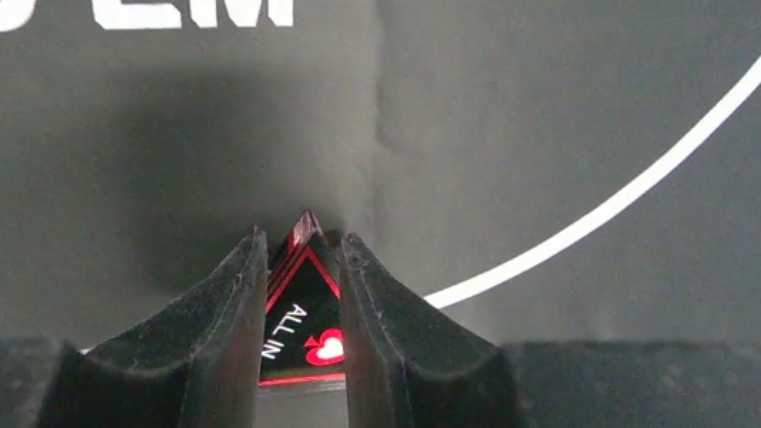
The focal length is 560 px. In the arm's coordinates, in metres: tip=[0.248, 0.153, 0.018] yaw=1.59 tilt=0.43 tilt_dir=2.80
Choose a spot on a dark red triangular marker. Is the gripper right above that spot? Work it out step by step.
Dark red triangular marker: at (302, 336)
Going straight down, the gripper lands at: (302, 248)
Gap right in the image: about -0.002 m
Gap up in the image: about -0.027 m
Image right, in the arm's axes = (cos(yaw), sin(yaw)) = (cos(1.59), sin(1.59)) = (-0.019, 1.000)
Image up, in the arm's axes = (-sin(yaw), cos(yaw)) = (-1.000, -0.019)
Move = gap right * image right + gap up * image up = -0.002 * (-0.019, 1.000) + (-0.027) * (-1.000, -0.019) = (0.027, -0.001) m
Target = tip + move = (0.248, 0.153) + (0.027, -0.001) = (0.275, 0.152) m
Length of the move = sqrt(0.027^2 + (-0.001)^2) = 0.027 m
Lined up (within 0.02 m)? 0.027 >= 0.02, so no
